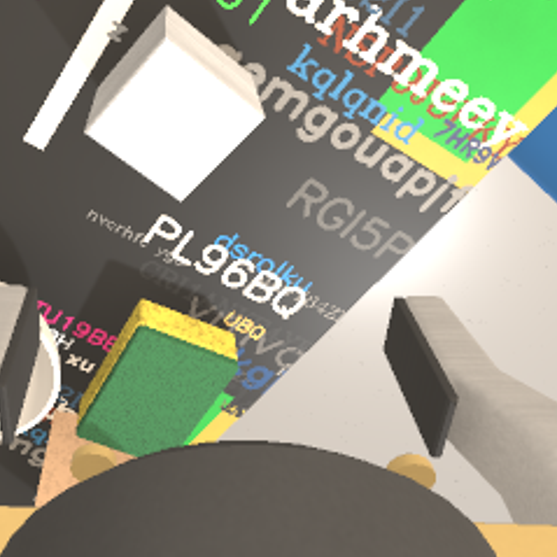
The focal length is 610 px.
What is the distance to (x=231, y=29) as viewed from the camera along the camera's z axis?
0.245 meters

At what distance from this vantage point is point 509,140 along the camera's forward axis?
30.1 centimetres

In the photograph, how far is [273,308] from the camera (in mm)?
347

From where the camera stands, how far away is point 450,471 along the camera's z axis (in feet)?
5.720

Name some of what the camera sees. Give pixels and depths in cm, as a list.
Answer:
- sponge (157, 381): 33.3 cm
- cube (173, 106): 21.3 cm

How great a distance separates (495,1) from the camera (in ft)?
0.842
